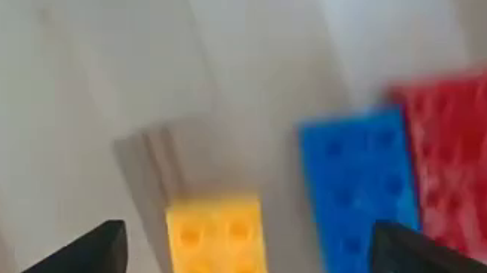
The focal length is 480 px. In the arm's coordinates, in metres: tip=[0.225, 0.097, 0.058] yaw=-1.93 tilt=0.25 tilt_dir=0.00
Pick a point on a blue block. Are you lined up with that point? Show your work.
Blue block: pixel (354, 149)
Spot straight below the gripper: (250, 198)
Offset right in the picture ≈ 0.033 m
Offset up in the picture ≈ 0.017 m
Picture right, in the arm's axes = (cos(yaw), sin(yaw)) = (cos(-1.93), sin(-1.93)) = (-0.352, -0.936)
Picture up, in the arm's axes = (-sin(yaw), cos(yaw)) = (0.936, -0.352)
Move = offset right × picture right + offset up × picture up = 0.033 × (-0.352, -0.936) + 0.017 × (0.936, -0.352) = (0.004, -0.037) m
Target = tip + move = (0.225, 0.097) + (0.004, -0.037) = (0.229, 0.060) m
Distance to move = √(0.004² + (-0.037)²) = 0.037 m
Lined up (within 0.02 m)? 0.037 ≥ 0.02, so no
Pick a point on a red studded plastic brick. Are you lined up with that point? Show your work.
Red studded plastic brick: pixel (456, 104)
Spot straight below the gripper: (250, 198)
Offset right in the picture ≈ 0.064 m
Offset up in the picture ≈ 0.032 m
Picture right, in the arm's axes = (cos(yaw), sin(yaw)) = (cos(-1.93), sin(-1.93)) = (-0.352, -0.936)
Picture up, in the arm's axes = (-sin(yaw), cos(yaw)) = (0.936, -0.352)
Move = offset right × picture right + offset up × picture up = 0.064 × (-0.352, -0.936) + 0.032 × (0.936, -0.352) = (0.007, -0.071) m
Target = tip + move = (0.225, 0.097) + (0.007, -0.071) = (0.232, 0.026) m
Distance to move = √(0.007² + (-0.071)²) = 0.071 m
Lined up (within 0.02 m)? 0.071 ≥ 0.02, so no
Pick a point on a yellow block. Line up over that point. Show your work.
Yellow block: pixel (216, 230)
Spot straight below the gripper: (250, 198)
Offset right in the picture ≈ -0.011 m
Offset up in the picture ≈ -0.011 m
Picture right, in the arm's axes = (cos(yaw), sin(yaw)) = (cos(-1.93), sin(-1.93)) = (-0.352, -0.936)
Picture up, in the arm's axes = (-sin(yaw), cos(yaw)) = (0.936, -0.352)
Move = offset right × picture right + offset up × picture up = -0.011 × (-0.352, -0.936) + (-0.011) × (0.936, -0.352) = (-0.006, 0.014) m
Target = tip + move = (0.225, 0.097) + (-0.006, 0.014) = (0.219, 0.111) m
Distance to move = √((-0.006)² + 0.014²) = 0.015 m
Lined up before the move (within 0.02 m)? 0.015 < 0.02, so yes
